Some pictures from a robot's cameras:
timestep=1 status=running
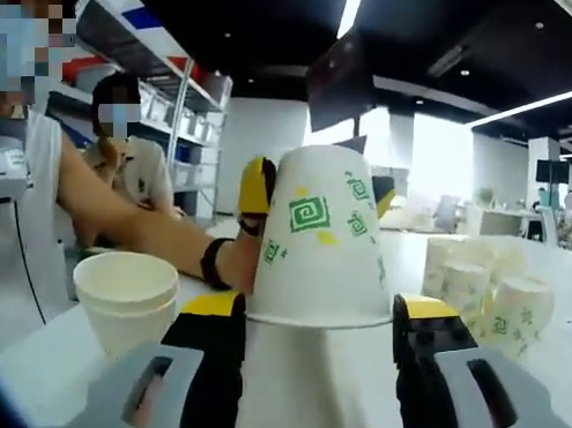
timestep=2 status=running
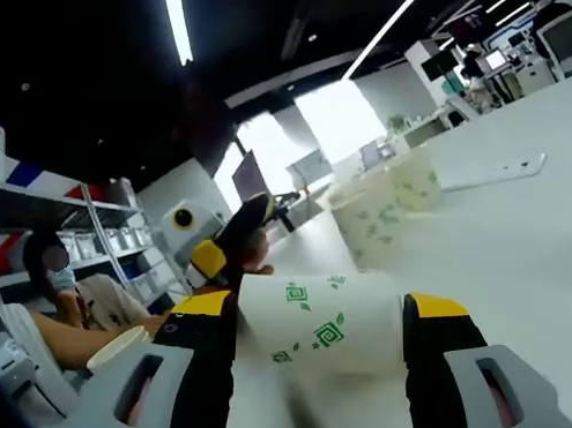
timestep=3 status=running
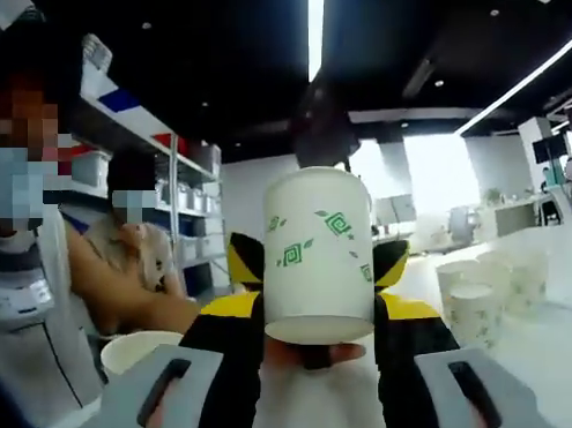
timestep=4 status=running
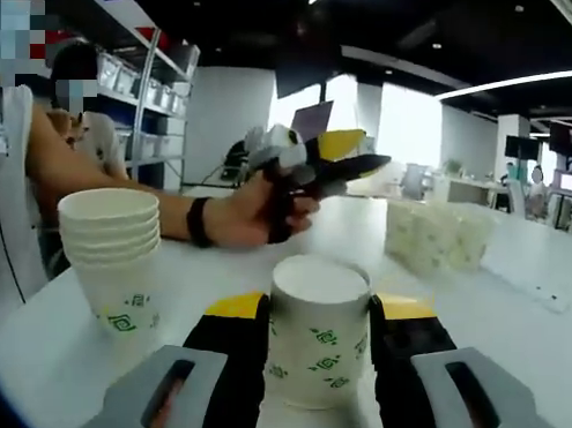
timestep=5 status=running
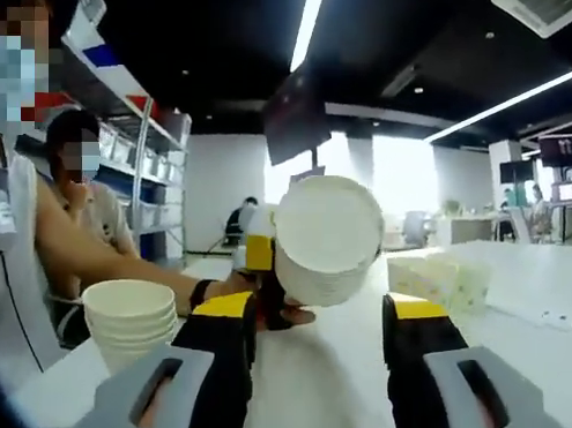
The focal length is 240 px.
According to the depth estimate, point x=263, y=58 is 263.3 centimeters from the camera.
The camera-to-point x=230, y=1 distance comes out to 163.7 centimeters.
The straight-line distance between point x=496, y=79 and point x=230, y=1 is 378.2 centimeters.
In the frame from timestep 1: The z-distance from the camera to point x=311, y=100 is 118.8 centimeters.
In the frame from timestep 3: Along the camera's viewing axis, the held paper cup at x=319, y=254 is 10.8 centimeters out.
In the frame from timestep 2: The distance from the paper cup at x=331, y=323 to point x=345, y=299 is 1.4 centimeters.
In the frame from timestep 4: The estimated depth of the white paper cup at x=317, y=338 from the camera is 9.8 centimeters.
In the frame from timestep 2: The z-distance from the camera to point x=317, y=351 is 10.1 centimeters.
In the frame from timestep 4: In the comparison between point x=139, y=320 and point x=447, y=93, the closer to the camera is point x=139, y=320.
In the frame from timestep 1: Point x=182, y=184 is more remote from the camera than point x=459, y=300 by 239.0 centimeters.
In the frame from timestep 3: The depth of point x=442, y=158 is 448.6 centimeters.
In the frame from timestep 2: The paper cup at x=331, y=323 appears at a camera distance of 10.3 centimeters.
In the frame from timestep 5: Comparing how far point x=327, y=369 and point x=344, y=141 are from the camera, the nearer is point x=327, y=369.
